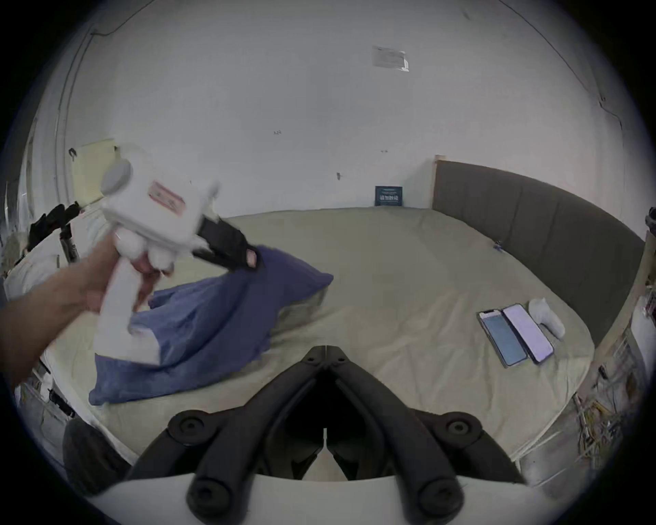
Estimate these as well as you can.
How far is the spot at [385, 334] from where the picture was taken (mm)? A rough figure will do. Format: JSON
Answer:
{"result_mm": 321}
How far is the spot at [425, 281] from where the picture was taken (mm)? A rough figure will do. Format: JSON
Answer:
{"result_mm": 437}
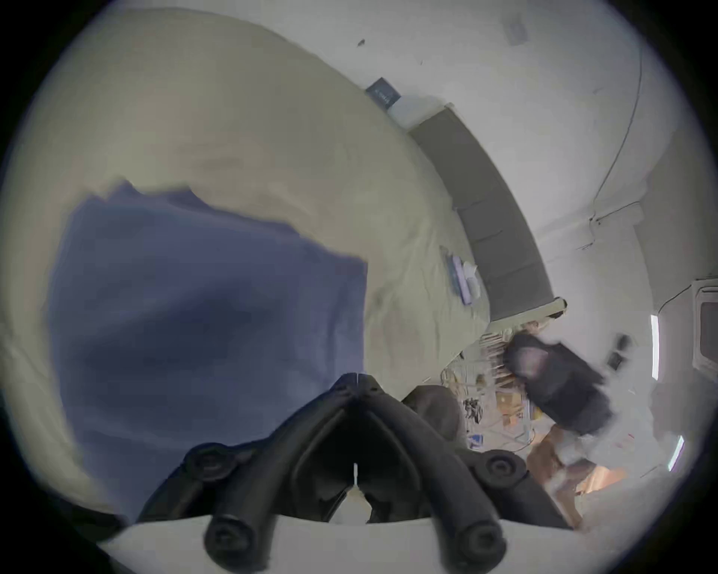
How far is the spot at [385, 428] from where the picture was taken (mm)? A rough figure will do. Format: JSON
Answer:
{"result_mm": 63}
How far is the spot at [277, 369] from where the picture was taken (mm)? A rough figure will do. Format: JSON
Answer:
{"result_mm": 139}
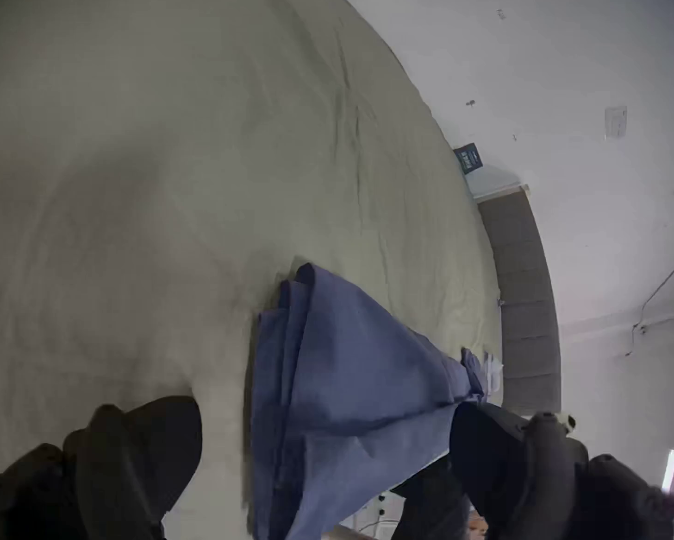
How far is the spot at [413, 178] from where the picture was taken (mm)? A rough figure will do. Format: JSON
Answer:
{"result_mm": 433}
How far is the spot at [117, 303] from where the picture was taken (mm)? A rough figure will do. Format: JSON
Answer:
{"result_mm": 84}
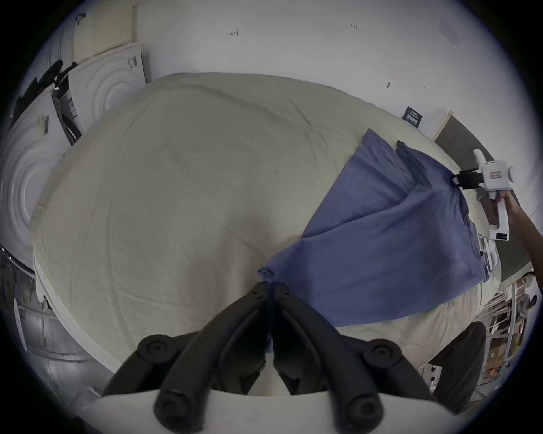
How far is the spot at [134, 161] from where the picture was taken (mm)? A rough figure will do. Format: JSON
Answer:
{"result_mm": 196}
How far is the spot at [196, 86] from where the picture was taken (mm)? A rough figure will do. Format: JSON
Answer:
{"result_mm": 425}
